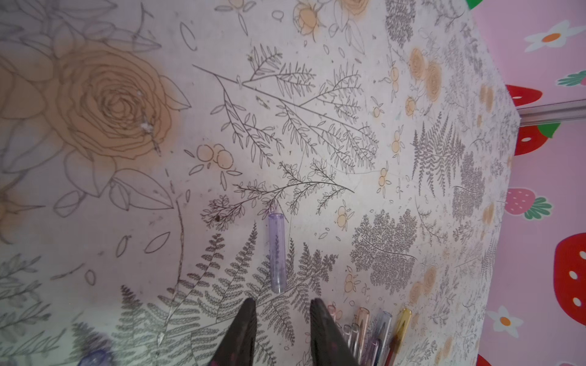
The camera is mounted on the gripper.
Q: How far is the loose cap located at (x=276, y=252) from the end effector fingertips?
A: Distance is 0.038 m.
